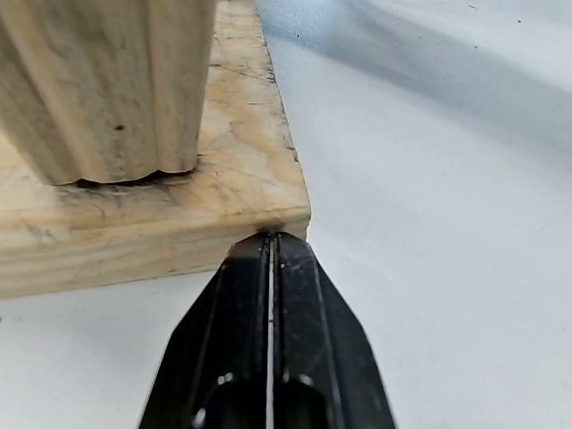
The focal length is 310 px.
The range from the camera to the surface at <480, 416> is 93 mm.
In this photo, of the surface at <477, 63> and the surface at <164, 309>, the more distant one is the surface at <477, 63>.
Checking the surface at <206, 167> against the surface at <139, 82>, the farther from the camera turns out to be the surface at <206, 167>.
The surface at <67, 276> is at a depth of 89 mm.
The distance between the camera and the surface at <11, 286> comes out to 88 mm.
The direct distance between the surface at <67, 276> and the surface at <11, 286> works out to 17 mm.
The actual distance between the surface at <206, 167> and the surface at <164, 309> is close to 46 mm.
